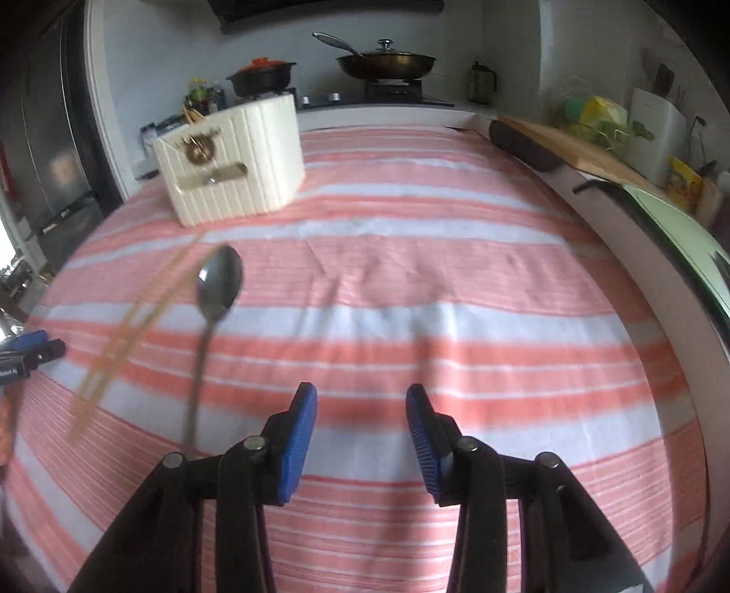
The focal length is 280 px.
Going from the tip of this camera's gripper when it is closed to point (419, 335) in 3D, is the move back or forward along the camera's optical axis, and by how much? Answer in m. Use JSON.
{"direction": "forward", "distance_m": 0.033}

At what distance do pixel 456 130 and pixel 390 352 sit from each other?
0.640 metres

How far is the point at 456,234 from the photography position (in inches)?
9.05

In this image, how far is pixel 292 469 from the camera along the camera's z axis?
0.241 feet

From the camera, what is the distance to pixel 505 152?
16.30 inches

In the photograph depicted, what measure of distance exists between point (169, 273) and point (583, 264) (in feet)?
1.302

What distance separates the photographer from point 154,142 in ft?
0.658

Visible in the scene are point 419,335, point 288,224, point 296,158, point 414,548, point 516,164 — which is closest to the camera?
point 414,548

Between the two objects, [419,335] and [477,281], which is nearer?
[419,335]

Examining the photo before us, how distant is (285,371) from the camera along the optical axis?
154 millimetres

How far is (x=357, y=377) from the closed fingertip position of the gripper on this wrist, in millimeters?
20

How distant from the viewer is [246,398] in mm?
143

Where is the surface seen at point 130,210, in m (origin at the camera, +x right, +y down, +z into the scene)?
(-0.460, -0.210, 0.391)

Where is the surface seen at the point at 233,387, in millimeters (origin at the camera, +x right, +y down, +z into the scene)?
(-74, 42, 148)

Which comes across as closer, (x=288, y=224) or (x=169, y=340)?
(x=169, y=340)

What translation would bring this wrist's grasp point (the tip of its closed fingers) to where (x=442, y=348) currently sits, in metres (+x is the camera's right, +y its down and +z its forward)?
(0.046, -0.018, 0.023)

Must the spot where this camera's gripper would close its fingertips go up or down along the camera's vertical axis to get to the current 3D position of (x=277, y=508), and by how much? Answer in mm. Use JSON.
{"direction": "down", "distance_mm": 53}

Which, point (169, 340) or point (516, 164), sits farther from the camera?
point (516, 164)

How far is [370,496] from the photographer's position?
10.7 cm

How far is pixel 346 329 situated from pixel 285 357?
0.133 feet

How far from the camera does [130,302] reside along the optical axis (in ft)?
0.676

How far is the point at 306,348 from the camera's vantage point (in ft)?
0.537

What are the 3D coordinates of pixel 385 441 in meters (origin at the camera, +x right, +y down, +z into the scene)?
(0.012, 0.060, 0.125)

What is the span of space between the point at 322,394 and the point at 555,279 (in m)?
0.198

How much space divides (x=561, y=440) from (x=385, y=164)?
0.368 m

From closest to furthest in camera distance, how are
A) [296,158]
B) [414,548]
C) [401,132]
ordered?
[414,548]
[296,158]
[401,132]

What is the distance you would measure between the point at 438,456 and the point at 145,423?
0.171m
